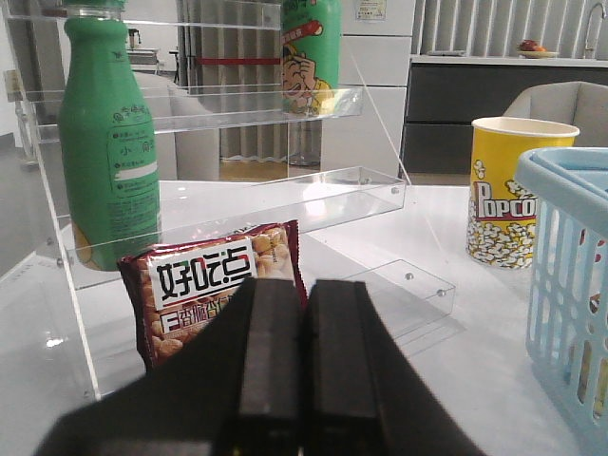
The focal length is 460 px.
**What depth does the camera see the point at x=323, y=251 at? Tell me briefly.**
In this image, the depth of the point at x=323, y=251 is roughly 64.5 cm.

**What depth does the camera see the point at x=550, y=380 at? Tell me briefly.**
In this image, the depth of the point at x=550, y=380 is roughly 37.9 cm.

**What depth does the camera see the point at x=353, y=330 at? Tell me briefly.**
In this image, the depth of the point at x=353, y=330 is roughly 9.2 cm.

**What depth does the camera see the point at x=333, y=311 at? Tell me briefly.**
In this image, the depth of the point at x=333, y=311 is roughly 9.9 cm.

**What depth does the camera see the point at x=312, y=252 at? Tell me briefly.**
In this image, the depth of the point at x=312, y=252 is roughly 64.1 cm.

